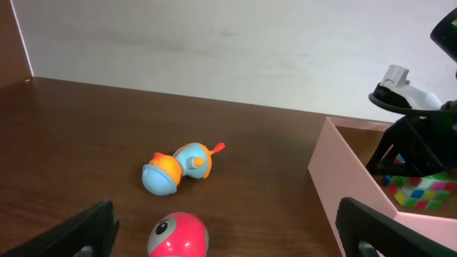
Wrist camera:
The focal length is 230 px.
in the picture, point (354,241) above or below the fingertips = Below.
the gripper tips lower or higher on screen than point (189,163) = Lower.
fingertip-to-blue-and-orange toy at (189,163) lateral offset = Left 5.5 cm.
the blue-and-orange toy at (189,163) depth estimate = 32.9 cm.
